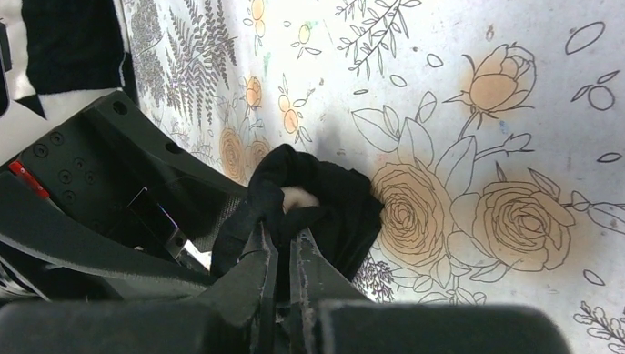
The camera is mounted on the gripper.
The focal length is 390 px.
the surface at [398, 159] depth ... 143 millimeters.
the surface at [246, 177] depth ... 249 millimeters.
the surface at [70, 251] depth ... 139 millimeters.
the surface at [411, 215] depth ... 142 millimeters.
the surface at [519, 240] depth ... 112 millimeters.
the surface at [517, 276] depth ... 115 millimeters.
